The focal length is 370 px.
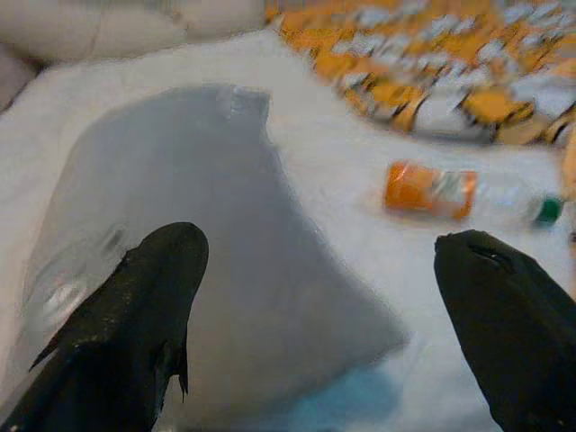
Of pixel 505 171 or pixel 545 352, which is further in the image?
pixel 505 171

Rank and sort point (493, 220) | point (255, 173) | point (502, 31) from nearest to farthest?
point (255, 173), point (493, 220), point (502, 31)

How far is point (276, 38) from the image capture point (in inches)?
41.36

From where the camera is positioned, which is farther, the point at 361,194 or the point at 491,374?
the point at 361,194

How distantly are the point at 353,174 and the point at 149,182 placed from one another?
0.312 m

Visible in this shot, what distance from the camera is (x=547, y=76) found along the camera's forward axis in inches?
21.70

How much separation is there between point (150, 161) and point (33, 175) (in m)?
0.419

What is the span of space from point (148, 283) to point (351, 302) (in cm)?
18.8

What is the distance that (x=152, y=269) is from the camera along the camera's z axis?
7.3 centimetres

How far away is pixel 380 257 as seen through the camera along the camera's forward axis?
400mm

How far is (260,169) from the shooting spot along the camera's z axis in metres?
0.299

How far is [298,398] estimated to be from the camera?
0.744ft

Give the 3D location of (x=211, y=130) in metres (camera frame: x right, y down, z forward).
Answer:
(-0.071, -0.080, 0.334)

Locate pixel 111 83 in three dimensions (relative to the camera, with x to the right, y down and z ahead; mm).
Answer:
(-429, -329, 887)

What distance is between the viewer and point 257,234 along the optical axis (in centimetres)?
24.7

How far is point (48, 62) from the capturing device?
102.9cm

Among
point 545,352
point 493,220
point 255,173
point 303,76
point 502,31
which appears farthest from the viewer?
point 502,31

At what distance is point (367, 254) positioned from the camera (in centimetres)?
40.6

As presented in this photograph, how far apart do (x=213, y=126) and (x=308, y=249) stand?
0.159 metres

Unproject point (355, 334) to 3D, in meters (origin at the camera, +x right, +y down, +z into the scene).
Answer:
(0.040, 0.070, 0.230)

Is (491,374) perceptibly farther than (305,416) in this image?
No

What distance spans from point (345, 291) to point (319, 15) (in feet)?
3.797

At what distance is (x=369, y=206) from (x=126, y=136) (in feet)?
0.927
